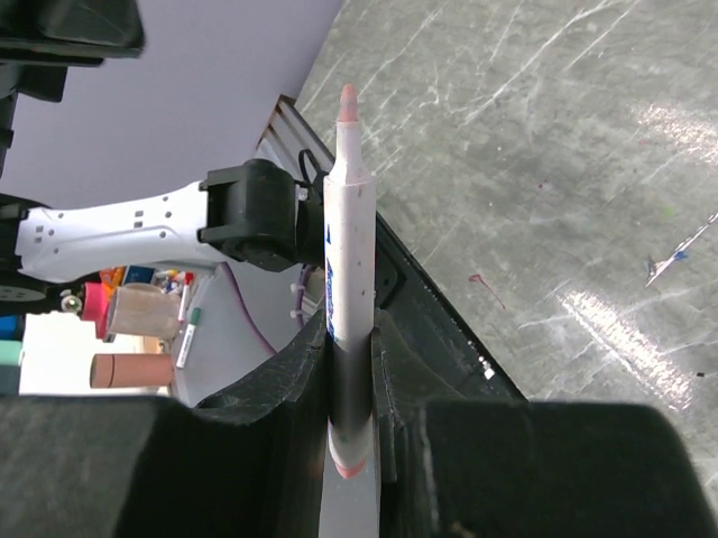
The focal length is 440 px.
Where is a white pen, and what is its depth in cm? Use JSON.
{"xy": [350, 187], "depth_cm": 10.1}
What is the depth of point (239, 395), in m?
0.08
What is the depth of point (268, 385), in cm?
8.4
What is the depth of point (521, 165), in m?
0.33
